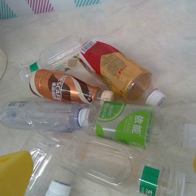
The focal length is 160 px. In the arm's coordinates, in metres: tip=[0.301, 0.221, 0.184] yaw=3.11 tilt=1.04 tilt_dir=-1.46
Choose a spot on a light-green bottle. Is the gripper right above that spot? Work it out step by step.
Light-green bottle: pixel (124, 126)
Where the gripper would land: (137, 179)
Offset right in the image ≈ -0.011 m
Offset up in the image ≈ 0.066 m
Image right, in the arm's axes = (cos(yaw), sin(yaw)) = (cos(3.11), sin(3.11)) = (-1.000, 0.032)
Image up, in the arm's axes = (-sin(yaw), cos(yaw)) = (-0.032, -1.000)
Move = offset right * image right + offset up * image up = -0.011 * (-1.000, 0.032) + 0.066 * (-0.032, -1.000) = (0.009, -0.066) m
Goal = tip + move = (0.301, 0.221) + (0.009, -0.066) = (0.310, 0.155) m
Distance to move = sqrt(0.009^2 + (-0.066)^2) = 0.067 m
Lined up (within 0.02 m)? 0.067 >= 0.02, so no
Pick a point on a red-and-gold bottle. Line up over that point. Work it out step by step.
Red-and-gold bottle: pixel (111, 70)
Where the gripper would land: (137, 179)
Offset right in the image ≈ -0.024 m
Offset up in the image ≈ 0.162 m
Image right, in the arm's axes = (cos(yaw), sin(yaw)) = (cos(3.11), sin(3.11)) = (-1.000, 0.032)
Image up, in the arm's axes = (-sin(yaw), cos(yaw)) = (-0.032, -1.000)
Move = offset right * image right + offset up * image up = -0.024 * (-1.000, 0.032) + 0.162 * (-0.032, -1.000) = (0.019, -0.163) m
Goal = tip + move = (0.301, 0.221) + (0.019, -0.163) = (0.320, 0.058) m
Distance to move = sqrt(0.019^2 + (-0.163)^2) = 0.164 m
Lined up already (within 0.02 m)? 0.164 >= 0.02, so no
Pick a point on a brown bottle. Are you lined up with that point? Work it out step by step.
Brown bottle: pixel (58, 86)
Where the gripper would land: (137, 179)
Offset right in the image ≈ -0.126 m
Offset up in the image ≈ 0.155 m
Image right, in the arm's axes = (cos(yaw), sin(yaw)) = (cos(3.11), sin(3.11)) = (-1.000, 0.032)
Image up, in the arm's axes = (-sin(yaw), cos(yaw)) = (-0.032, -1.000)
Move = offset right * image right + offset up * image up = -0.126 * (-1.000, 0.032) + 0.155 * (-0.032, -1.000) = (0.121, -0.159) m
Goal = tip + move = (0.301, 0.221) + (0.121, -0.159) = (0.422, 0.062) m
Distance to move = sqrt(0.121^2 + (-0.159)^2) = 0.200 m
Lined up (within 0.02 m)? 0.200 >= 0.02, so no
